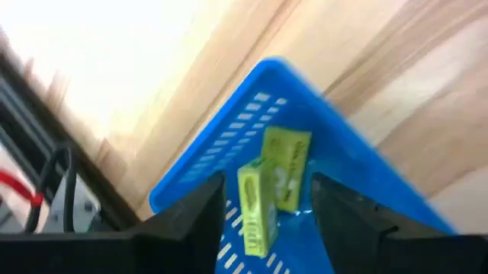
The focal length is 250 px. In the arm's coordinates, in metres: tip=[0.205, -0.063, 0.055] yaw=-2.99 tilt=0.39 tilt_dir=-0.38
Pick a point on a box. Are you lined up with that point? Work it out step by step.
Box: pixel (256, 186)
Going straight down, the gripper lands at: (293, 152)
Offset right in the picture ≈ -0.017 m
Offset up in the picture ≈ -0.017 m
Picture right, in the arm's axes = (cos(yaw), sin(yaw)) = (cos(-2.99), sin(-2.99)) = (-0.989, -0.151)
Picture up, in the arm's axes = (-sin(yaw), cos(yaw)) = (0.151, -0.989)
Move = offset right · picture right + offset up · picture up = -0.017 · (-0.989, -0.151) + (-0.017) · (0.151, -0.989) = (0.014, 0.019) m
Goal = tip + move = (0.205, -0.063) + (0.014, 0.019) = (0.219, -0.044) m
Length of the move = √(0.014² + 0.019²) = 0.024 m
Lined up (within 0.02 m)? 0.024 ≥ 0.02, so no
